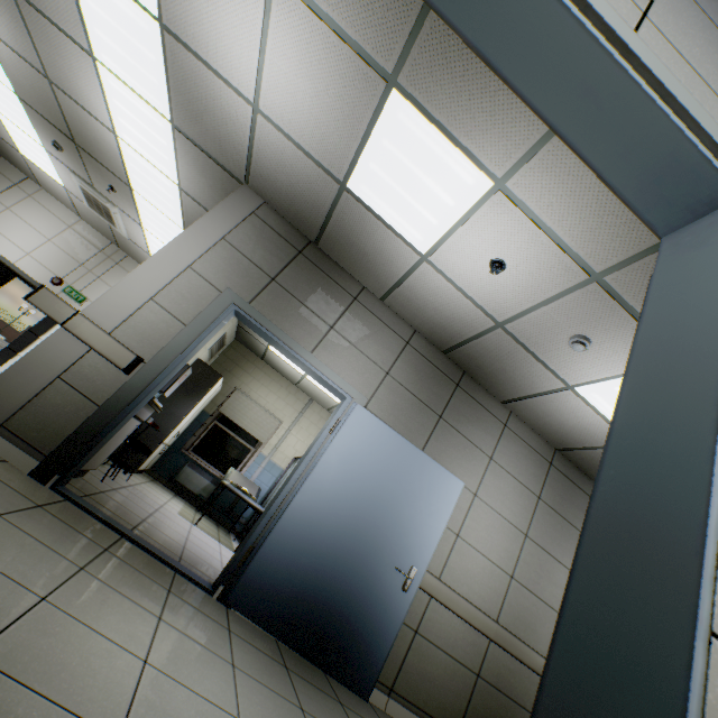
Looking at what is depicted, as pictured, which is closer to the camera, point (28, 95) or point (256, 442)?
point (28, 95)

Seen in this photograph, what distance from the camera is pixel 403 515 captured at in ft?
11.5

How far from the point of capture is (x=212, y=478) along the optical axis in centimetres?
755

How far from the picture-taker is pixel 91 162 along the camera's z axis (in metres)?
5.66

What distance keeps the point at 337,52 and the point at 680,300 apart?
105 inches

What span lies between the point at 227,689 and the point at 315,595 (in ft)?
4.50

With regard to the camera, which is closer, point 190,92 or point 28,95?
point 190,92

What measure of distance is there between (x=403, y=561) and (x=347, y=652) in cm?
84

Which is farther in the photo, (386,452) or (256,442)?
(256,442)

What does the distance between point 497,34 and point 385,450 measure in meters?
3.24

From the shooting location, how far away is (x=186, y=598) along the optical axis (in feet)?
8.26

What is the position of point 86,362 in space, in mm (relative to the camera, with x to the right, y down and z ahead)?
(-2306, 33, 3043)

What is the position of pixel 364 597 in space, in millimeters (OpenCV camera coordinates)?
(45, 2105, 3170)

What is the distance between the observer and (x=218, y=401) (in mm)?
8039

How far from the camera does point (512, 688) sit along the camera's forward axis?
363cm

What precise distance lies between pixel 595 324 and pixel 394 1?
8.71 feet

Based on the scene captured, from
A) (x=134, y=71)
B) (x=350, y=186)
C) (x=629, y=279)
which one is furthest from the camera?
(x=134, y=71)

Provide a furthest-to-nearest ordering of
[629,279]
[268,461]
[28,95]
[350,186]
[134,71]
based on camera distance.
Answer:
[268,461]
[28,95]
[134,71]
[350,186]
[629,279]

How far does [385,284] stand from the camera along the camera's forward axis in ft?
13.2

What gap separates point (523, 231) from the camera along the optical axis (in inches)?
106

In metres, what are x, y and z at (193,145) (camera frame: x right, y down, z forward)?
(-1.85, -2.39, 4.02)

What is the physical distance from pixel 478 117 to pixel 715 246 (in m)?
1.85

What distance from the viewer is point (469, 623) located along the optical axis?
3.60m
